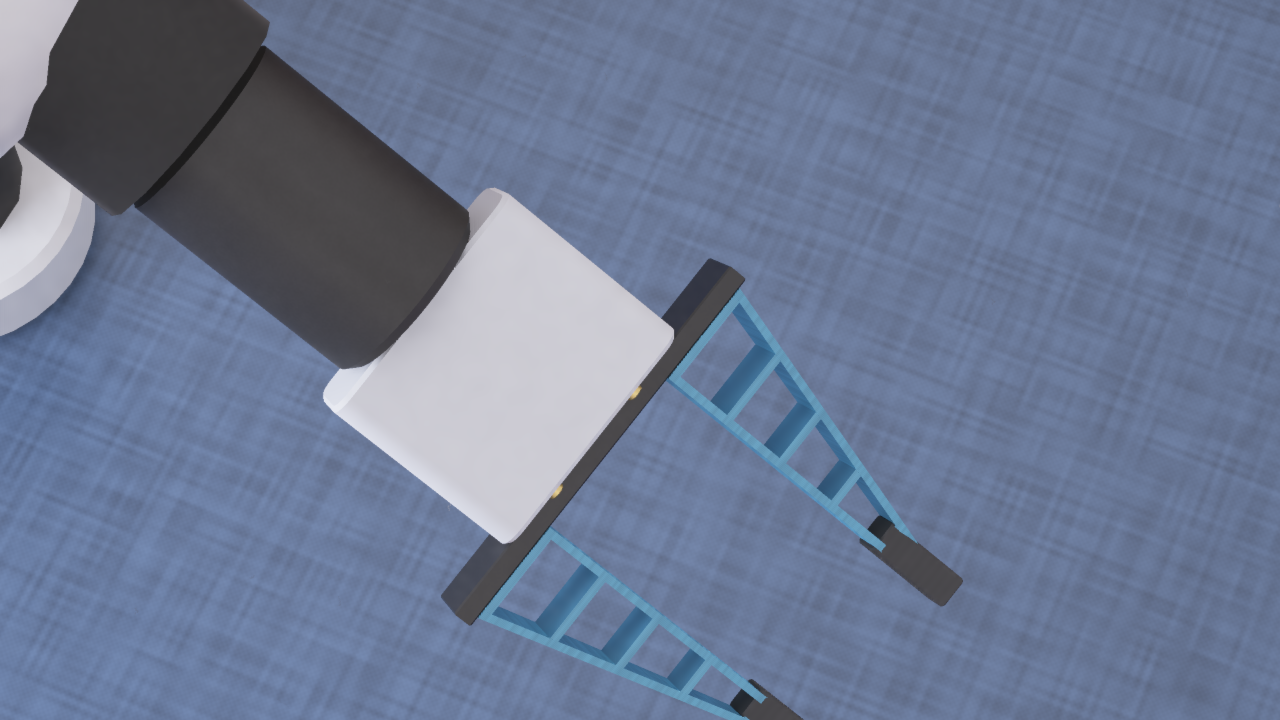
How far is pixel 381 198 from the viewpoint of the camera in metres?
0.835

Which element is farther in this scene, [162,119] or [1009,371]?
[1009,371]

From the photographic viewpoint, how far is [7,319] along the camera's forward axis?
1243 mm

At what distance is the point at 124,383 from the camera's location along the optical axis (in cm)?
124.7

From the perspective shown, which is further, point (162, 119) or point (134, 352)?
point (134, 352)

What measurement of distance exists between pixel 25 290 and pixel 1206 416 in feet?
1.499

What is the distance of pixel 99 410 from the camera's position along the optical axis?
4.074 feet

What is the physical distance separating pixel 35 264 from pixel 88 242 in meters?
0.038

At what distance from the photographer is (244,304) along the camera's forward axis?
1262 millimetres

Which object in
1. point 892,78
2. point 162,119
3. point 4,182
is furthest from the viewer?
point 892,78

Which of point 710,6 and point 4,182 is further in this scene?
point 710,6

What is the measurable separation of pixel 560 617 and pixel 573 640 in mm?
16

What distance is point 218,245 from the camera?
2.731ft

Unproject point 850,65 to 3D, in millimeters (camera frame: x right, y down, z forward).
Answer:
(86, -120, 1308)

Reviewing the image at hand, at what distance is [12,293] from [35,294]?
14mm

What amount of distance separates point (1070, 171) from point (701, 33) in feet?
0.528

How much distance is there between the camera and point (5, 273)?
1.229 m

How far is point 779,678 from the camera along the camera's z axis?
1.192 m

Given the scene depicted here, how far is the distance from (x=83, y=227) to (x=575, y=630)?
25.2 centimetres

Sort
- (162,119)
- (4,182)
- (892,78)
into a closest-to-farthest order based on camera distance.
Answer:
1. (162,119)
2. (4,182)
3. (892,78)

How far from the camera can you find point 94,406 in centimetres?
124.3

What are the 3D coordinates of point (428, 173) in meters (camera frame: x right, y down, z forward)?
(-0.085, -0.075, 1.287)

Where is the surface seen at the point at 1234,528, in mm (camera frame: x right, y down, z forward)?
(225, 64, 1218)
